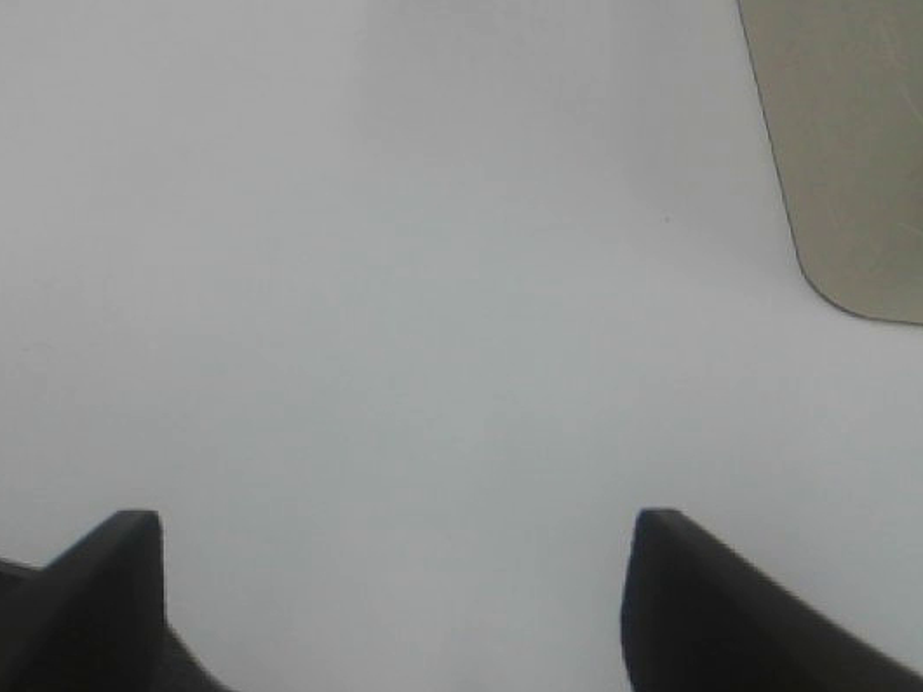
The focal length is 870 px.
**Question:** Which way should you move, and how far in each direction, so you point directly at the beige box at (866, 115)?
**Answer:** Right by 21.4 centimetres, up by 2.8 centimetres.

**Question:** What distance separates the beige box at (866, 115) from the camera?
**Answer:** 39.0 centimetres.

